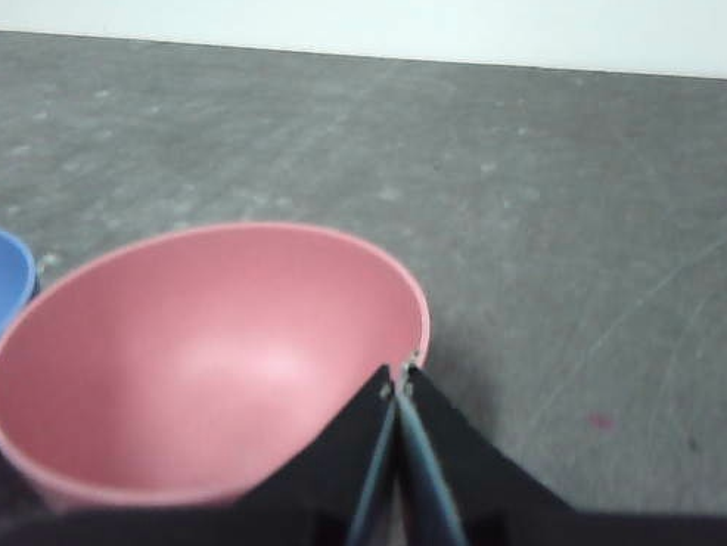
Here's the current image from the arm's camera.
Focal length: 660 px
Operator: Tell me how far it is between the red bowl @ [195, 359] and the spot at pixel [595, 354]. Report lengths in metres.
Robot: 0.190m or so.
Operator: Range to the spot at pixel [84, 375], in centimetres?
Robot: 25.9cm.
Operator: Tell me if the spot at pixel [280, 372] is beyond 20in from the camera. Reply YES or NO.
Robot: NO
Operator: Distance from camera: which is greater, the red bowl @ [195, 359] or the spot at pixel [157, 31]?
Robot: The spot at pixel [157, 31], I'd say.
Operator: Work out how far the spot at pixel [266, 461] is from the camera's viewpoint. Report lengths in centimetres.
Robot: Roughly 26.5cm.
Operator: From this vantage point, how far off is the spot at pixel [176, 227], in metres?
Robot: 0.448m, roughly.
